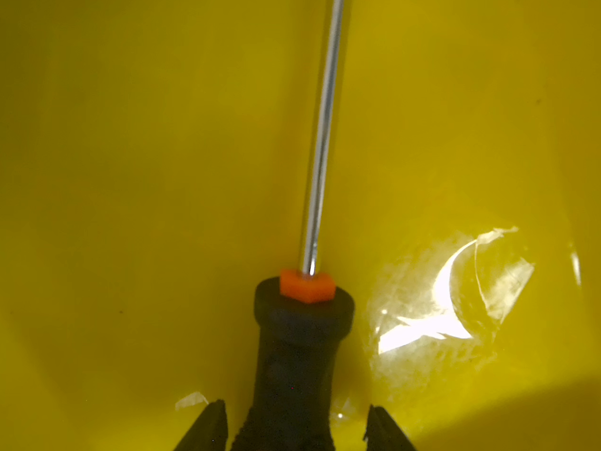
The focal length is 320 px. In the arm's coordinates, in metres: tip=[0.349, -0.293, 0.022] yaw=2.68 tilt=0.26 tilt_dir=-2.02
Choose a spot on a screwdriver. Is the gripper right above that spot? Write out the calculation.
Screwdriver: at (301, 357)
Going straight down, the gripper lands at: (300, 408)
Gap right in the image ≈ 0.000 m
Gap up in the image ≈ 0.024 m
Image right, in the arm's axes = (cos(yaw), sin(yaw)) = (cos(2.68), sin(2.68)) = (-0.895, 0.445)
Image up, in the arm's axes = (-sin(yaw), cos(yaw)) = (-0.445, -0.895)
Move = gap right * image right + gap up * image up = 0.000 * (-0.895, 0.445) + 0.024 * (-0.445, -0.895) = (-0.011, -0.021) m
Goal = tip + move = (0.349, -0.293) + (-0.011, -0.021) = (0.338, -0.314) m
Distance to move = sqrt((-0.011)^2 + (-0.021)^2) = 0.024 m
Lined up (within 0.02 m)? 0.024 >= 0.02, so no
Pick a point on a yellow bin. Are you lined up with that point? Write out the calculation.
Yellow bin: at (52, 180)
Going straight down, the gripper lands at: (300, 408)
Gap right in the image ≈ -0.066 m
Gap up in the image ≈ 0.062 m
Image right, in the arm's axes = (cos(yaw), sin(yaw)) = (cos(2.68), sin(2.68)) = (-0.895, 0.445)
Image up, in the arm's axes = (-sin(yaw), cos(yaw)) = (-0.445, -0.895)
Move = gap right * image right + gap up * image up = -0.066 * (-0.895, 0.445) + 0.062 * (-0.445, -0.895) = (0.031, -0.085) m
Goal = tip + move = (0.349, -0.293) + (0.031, -0.085) = (0.380, -0.378) m
Distance to move = sqrt(0.031^2 + (-0.085)^2) = 0.090 m
Lined up (within 0.02 m)? 0.090 >= 0.02, so no
